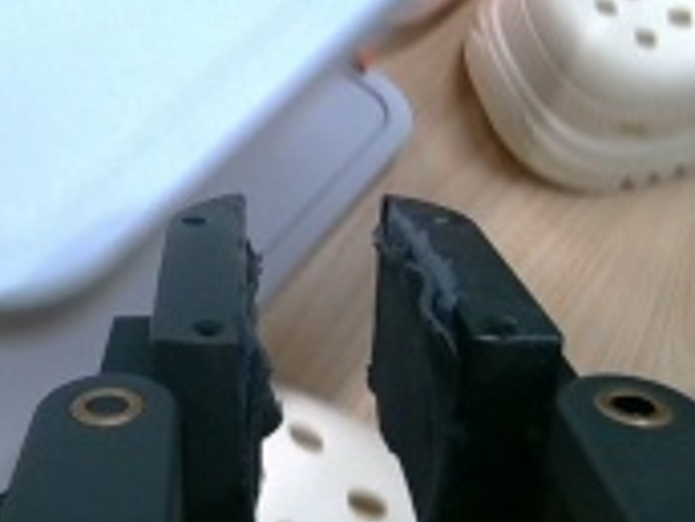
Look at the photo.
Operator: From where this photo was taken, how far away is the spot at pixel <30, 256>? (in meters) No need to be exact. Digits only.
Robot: 0.11
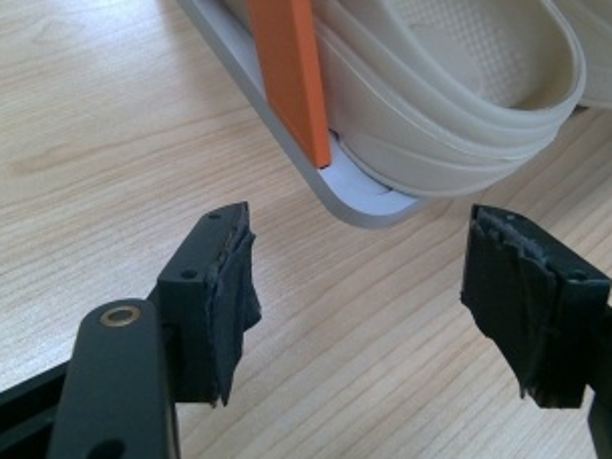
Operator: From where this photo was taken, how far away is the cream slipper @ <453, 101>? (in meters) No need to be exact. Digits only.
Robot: 0.14
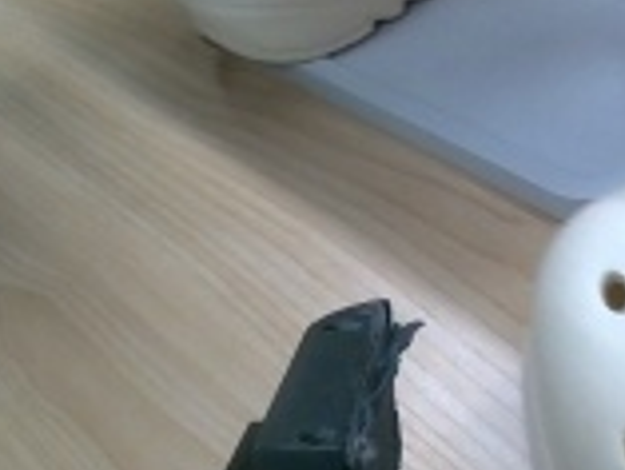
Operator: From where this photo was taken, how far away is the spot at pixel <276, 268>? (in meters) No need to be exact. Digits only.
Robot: 0.30
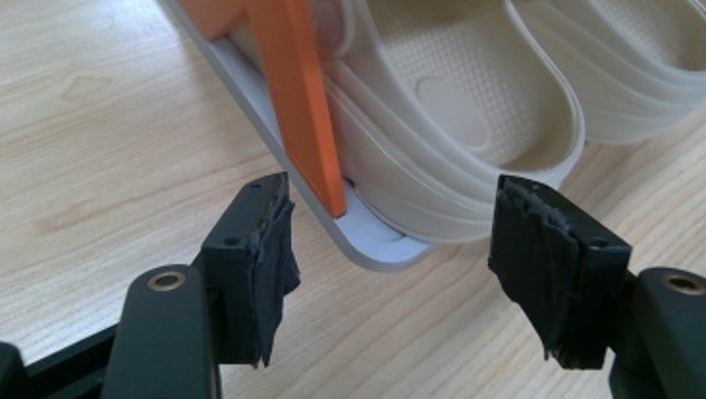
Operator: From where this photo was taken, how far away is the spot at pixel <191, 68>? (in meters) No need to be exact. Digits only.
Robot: 0.21
